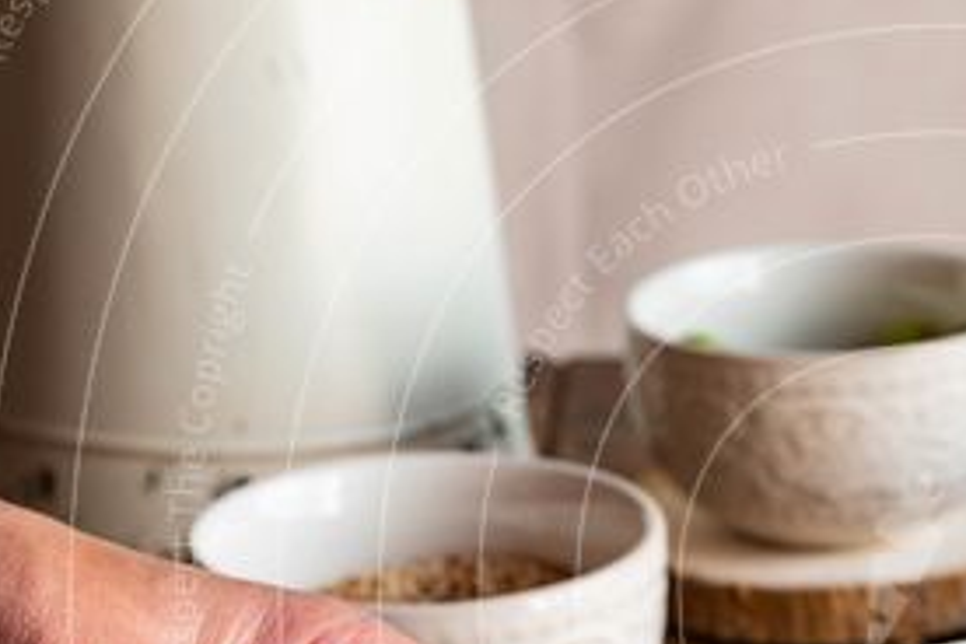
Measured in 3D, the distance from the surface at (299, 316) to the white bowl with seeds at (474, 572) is 9.2 cm.
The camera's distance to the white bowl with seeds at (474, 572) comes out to 102.0 cm.
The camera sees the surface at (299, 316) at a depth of 107.7 cm.
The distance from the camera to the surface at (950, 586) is 112.1 cm.
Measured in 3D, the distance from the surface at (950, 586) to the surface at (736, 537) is 5.5 cm.
